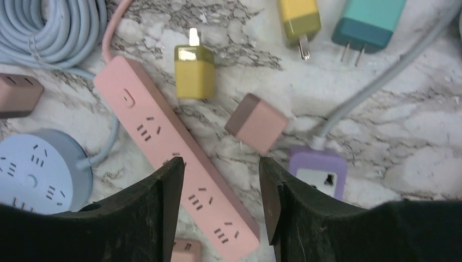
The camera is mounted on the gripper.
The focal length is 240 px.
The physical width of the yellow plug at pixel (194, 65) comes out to 3.6 centimetres.
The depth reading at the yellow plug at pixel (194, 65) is 19.6 centimetres.
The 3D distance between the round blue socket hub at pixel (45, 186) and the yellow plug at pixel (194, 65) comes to 22.0 centimetres.
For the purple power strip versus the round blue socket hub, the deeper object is the round blue socket hub.
